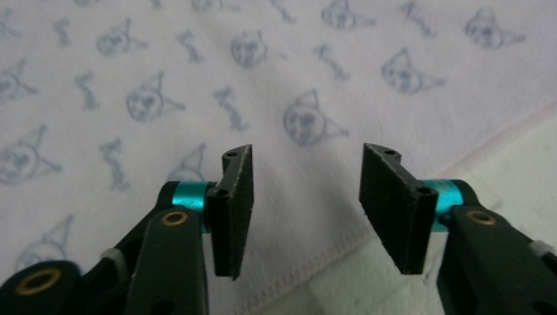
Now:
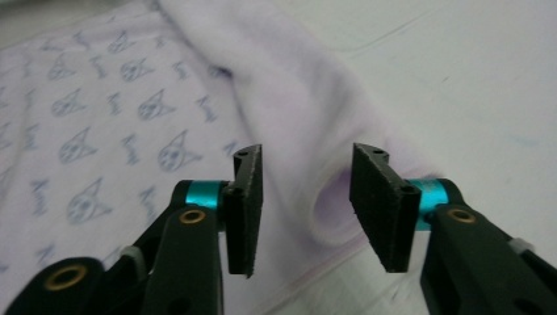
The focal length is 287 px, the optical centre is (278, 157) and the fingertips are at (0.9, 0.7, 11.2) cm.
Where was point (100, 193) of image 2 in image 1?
[44, 145]
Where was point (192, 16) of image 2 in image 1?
out of view
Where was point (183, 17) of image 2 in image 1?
out of view
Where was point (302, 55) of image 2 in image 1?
out of view
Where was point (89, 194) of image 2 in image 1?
[29, 147]
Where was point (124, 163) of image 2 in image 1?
[77, 108]
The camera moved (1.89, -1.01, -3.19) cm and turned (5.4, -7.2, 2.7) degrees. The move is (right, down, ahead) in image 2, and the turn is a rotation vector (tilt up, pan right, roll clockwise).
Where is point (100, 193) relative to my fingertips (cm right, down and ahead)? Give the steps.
In image 1: (44, 145)
Lens distortion: small
Corrected for the turn = (44, 145) rotated by (-5.4, 7.2, -2.7) degrees = (99, 181)
Shift in y = 181 - 193 = -12 px
Pixels from centre = 181 - 157 = 24 px
Depth = (focal length × move down - pixels from centre × move ahead) / shift = (287 × (-1.01) - 24 × (-3.19)) / (-12) = (-289.87 - (-76.56)) / (-12) = -213.31 / (-12) = 17.8 cm
Right of the camera = (x - centre x) × depth / focal length = (100 - 278) × 17.8 / 287 = -11.0 cm
Down from the camera = (y - centre y) × depth / focal length = (193 - 157) × 17.8 / 287 = 2.2 cm
Offset = (right, down, depth) - fingertips = (-11.0, 2.2, 17.8) - (0.9, 0.7, 11.2) = (-11.9, 1.5, 6.6) cm
If I closed now, would that point be between the fingertips? no
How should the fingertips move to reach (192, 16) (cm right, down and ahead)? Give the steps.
In image 1: out of view, so can't triangulate
Depth by eye ≈ 25.8 cm
Right of the camera = (x - centre x) × depth / focal length = (192 - 278) × 25.8 / 287 = -7.7 cm
Down from the camera = (y - centre y) × depth / focal length = (16 - 157) × 25.8 / 287 = -12.7 cm
Offset = (right, down, depth) - fingertips = (-7.7, -12.7, 25.8) - (0.9, 0.7, 11.2) = (-8.6, -13.4, 14.6) cm
If I closed now, would that point be between the fingertips? no
